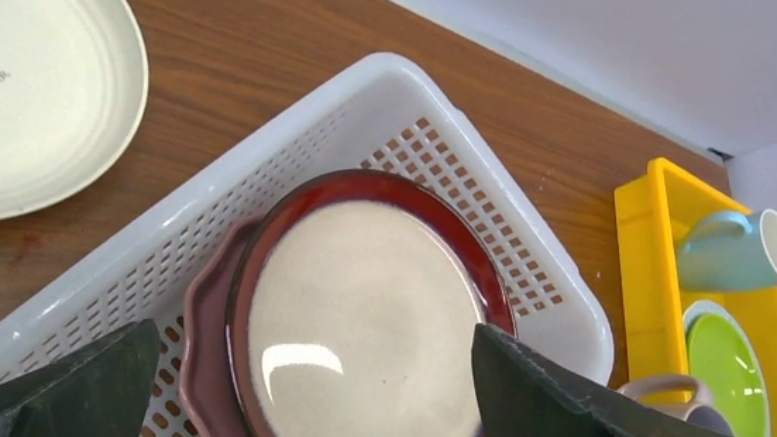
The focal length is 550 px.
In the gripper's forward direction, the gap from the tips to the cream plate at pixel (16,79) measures 0.196m.
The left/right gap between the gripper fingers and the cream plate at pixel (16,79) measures 0.175m to the left.
